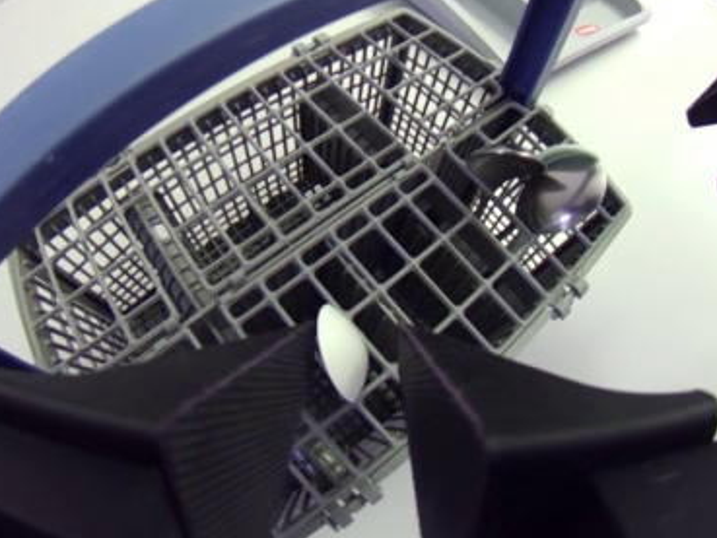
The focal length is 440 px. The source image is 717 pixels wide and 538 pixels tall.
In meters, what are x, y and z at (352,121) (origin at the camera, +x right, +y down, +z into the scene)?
(-0.002, -0.057, 0.164)

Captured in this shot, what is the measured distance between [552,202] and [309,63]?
0.375 ft

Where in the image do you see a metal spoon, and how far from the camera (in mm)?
(550,183), 141 mm

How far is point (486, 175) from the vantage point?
15.1 centimetres

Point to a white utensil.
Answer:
[337, 352]

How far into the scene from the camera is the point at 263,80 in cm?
16.6

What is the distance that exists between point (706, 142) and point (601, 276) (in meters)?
0.241

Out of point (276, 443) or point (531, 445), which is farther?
point (276, 443)

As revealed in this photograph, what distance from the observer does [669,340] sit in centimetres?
26.5

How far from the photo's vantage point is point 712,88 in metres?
0.145

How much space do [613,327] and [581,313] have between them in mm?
28

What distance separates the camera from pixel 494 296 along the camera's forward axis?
0.141 m

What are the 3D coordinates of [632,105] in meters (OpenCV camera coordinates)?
(0.265, -0.151, 0.344)

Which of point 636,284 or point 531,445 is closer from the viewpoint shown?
point 531,445

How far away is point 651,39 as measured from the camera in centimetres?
39.5

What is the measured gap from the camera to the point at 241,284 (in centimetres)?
13.6

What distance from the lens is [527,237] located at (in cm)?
14.8

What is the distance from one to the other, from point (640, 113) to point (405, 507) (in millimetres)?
392

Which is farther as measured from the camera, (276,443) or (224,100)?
(224,100)
